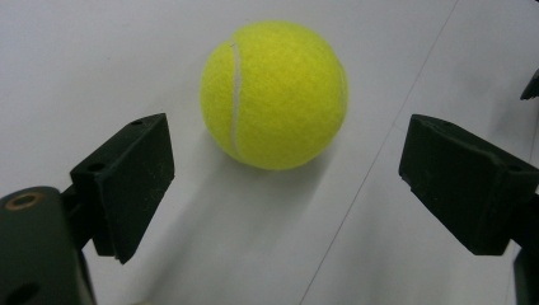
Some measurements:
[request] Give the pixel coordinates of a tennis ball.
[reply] (273, 94)
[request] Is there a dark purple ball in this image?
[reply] No
